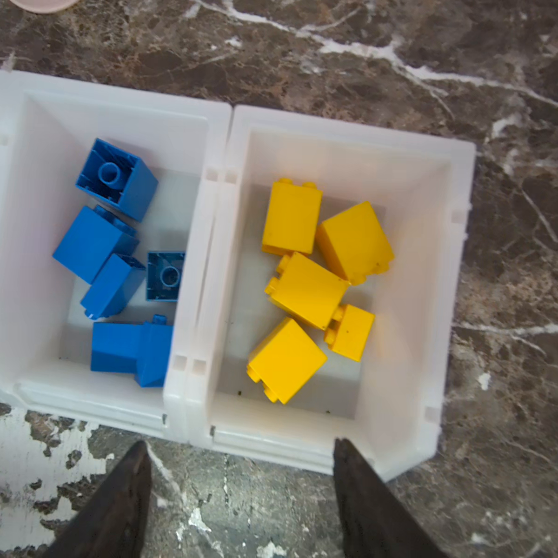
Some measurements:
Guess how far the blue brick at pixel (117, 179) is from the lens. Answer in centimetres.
19.6
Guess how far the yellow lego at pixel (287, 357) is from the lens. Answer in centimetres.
19.4
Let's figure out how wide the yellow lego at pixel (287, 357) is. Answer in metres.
0.039
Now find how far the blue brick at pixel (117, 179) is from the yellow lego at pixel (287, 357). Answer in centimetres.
14.8
